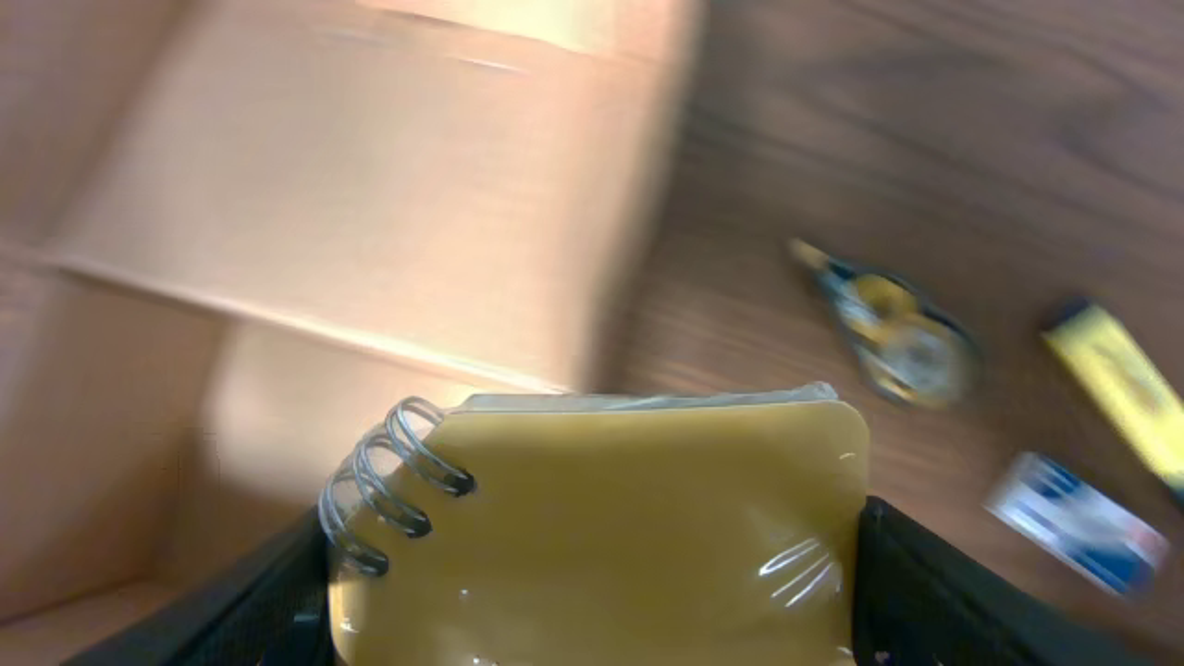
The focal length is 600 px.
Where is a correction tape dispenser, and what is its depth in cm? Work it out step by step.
Position in the image: (894, 341)
Edges: (795, 258), (962, 393)
Span in pixels = √((962 − 795)² + (393 − 258)²) = 215 px
True span ≈ 9.9 cm
Depth = focal length × true span / span in pixels = 600 × 9.9 / 215 = 27.6 cm
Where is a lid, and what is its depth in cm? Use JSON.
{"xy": [409, 167], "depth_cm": 21.4}
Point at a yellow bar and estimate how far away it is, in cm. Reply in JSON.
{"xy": [1120, 376], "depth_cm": 26.0}
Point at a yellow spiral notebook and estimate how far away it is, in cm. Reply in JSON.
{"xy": [611, 528], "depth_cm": 7.9}
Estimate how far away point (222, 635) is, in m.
0.061
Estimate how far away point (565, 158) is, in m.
0.213
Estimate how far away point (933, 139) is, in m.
0.295
